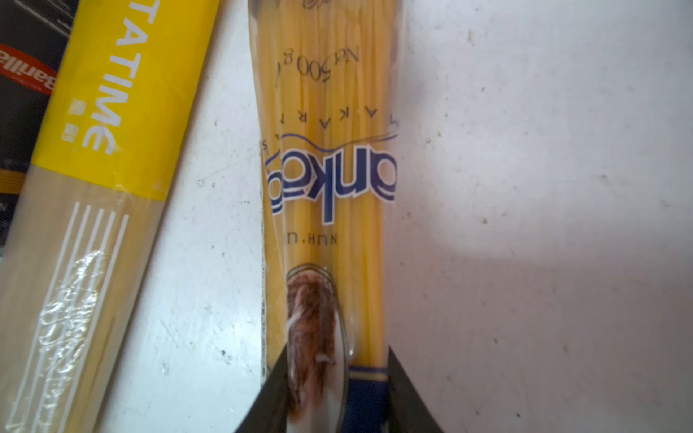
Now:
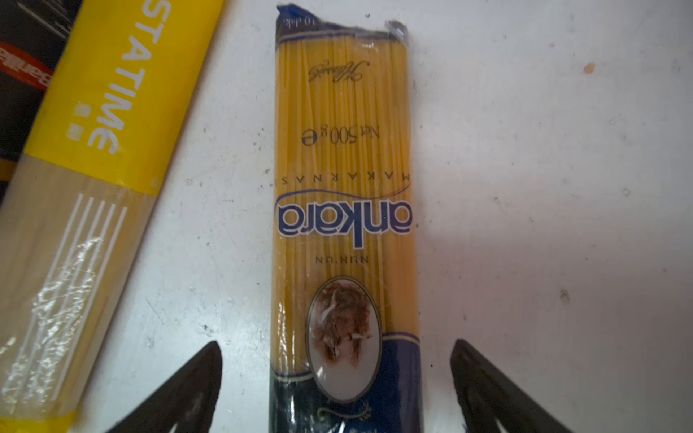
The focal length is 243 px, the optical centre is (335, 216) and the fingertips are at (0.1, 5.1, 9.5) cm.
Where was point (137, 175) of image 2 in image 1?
[137, 177]
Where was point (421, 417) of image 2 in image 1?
out of view
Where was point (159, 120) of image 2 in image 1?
[159, 111]
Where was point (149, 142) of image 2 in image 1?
[148, 138]
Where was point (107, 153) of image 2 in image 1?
[103, 153]
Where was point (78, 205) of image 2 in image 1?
[75, 215]
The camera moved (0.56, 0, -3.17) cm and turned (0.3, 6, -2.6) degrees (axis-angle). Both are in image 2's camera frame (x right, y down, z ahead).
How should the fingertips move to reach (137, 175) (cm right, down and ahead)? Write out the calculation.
Same point in image 1: (137, 177)
Lens distortion: small
With the camera's turn undone = (137, 177) rotated by (-0.3, -6, 2.6) degrees = (93, 164)
Disparity in x = 93 - 137 = -44 px
Pixels from centre = 93 - 335 = -242 px
Depth = (focal length * move right - pixels from centre * move ahead) / disparity = (243 * 0.56 - (-242) * (-3.17)) / (-44) = (136.08 - 767.14) / (-44) = -631.06 / (-44) = 14.3 cm
Right of the camera = (x - centre x) * depth / focal length = (137 - 335) * 14.3 / 243 = -11.7 cm
Down from the camera = (y - centre y) * depth / focal length = (175 - 216) * 14.3 / 243 = -2.4 cm
From the fingertips = (right, down, depth) - fingertips = (-11.7, -2.4, 14.3) - (0.1, 5.1, 9.5) = (-11.8, -7.5, 4.8) cm
Between the fingers? no
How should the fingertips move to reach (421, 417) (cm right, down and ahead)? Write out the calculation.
Same point in image 1: out of view, so can't triangulate
Depth ≈ 12.4 cm
Right of the camera ≈ 4.4 cm
Down from the camera ≈ 9.6 cm
From the fingertips = (right, down, depth) - fingertips = (4.4, 9.6, 12.4) - (0.1, 5.1, 9.5) = (4.3, 4.5, 2.9) cm
Between the fingers? no
